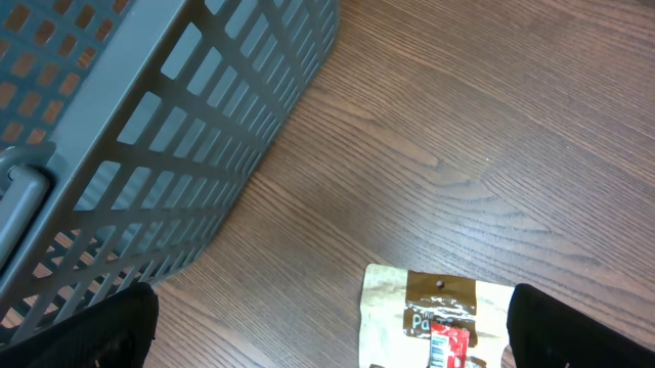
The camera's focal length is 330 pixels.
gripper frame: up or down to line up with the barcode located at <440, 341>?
down
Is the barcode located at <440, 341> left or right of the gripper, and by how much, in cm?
right by 10.6 centimetres
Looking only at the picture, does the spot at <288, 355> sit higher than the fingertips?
no
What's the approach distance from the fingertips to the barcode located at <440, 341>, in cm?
14.5 centimetres
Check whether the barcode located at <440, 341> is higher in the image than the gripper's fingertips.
no
